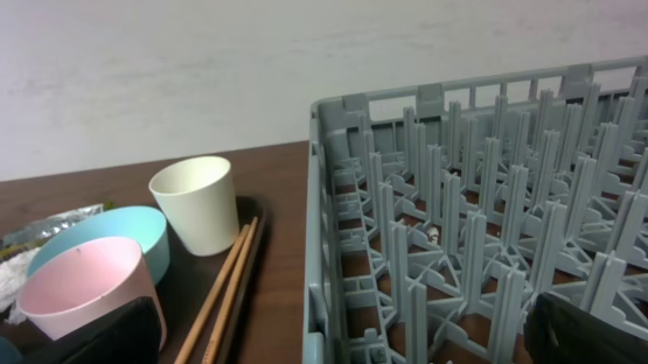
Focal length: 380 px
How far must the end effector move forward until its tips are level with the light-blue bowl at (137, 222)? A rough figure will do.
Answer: 10 in
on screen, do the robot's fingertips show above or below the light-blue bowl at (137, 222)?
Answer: Below
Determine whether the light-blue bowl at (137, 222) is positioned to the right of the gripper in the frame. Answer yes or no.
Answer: No
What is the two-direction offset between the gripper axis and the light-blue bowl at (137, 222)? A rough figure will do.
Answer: 8 in to the left and 5 in down
